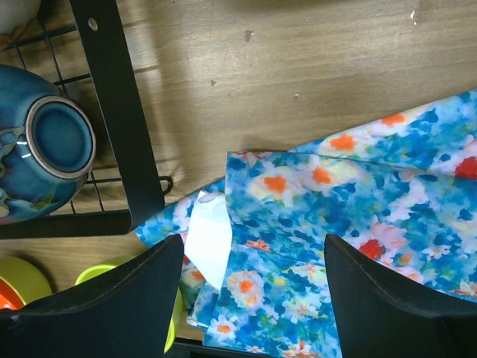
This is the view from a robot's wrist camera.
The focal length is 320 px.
Compute the distance along the gripper's forward axis from the finger tips to the flowery blue cloth seen at x=419, y=185. [m] Format: JSON
=> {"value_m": 0.080}
fingers to the dish rack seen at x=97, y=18 how far
[m] Format: JSON
=> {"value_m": 0.198}
I want to know the distance between the gripper fingertips and the blue bowl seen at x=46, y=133. [m] Format: JSON
=> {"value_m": 0.177}
Looking at the image, how far left or right of the fingertips is the flowery blue cloth seen at x=419, y=185 (m)? Format: JSON Positive means left.
=> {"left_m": -0.122}
